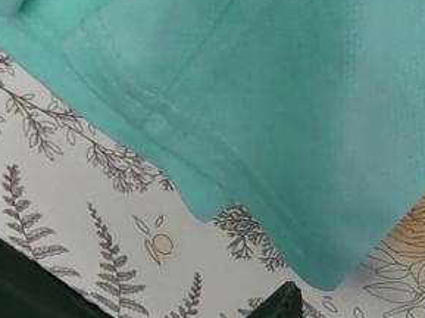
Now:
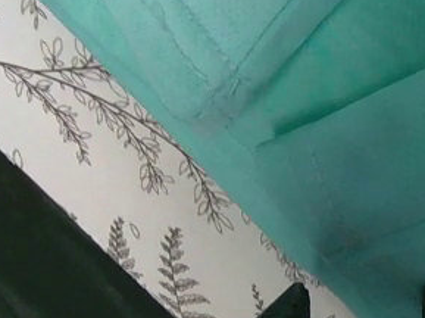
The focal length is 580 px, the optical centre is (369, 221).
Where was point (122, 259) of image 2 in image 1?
out of view
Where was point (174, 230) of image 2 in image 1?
[11, 168]
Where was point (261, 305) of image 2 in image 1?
[99, 223]
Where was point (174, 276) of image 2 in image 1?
[19, 214]
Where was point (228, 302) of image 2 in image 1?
[71, 228]
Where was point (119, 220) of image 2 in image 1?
out of view
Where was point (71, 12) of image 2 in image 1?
out of view
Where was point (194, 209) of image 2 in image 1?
[26, 143]
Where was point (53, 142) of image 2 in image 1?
out of view
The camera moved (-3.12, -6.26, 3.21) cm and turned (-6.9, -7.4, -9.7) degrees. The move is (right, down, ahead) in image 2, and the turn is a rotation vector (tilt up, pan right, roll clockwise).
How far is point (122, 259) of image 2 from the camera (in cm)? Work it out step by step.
In image 1: out of view, so can't triangulate
Depth by eye ≈ 18.3 cm
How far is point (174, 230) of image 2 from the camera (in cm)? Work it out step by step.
In image 1: (11, 168)
Lens distortion: too large to triangulate
Depth by eye ≈ 17.1 cm
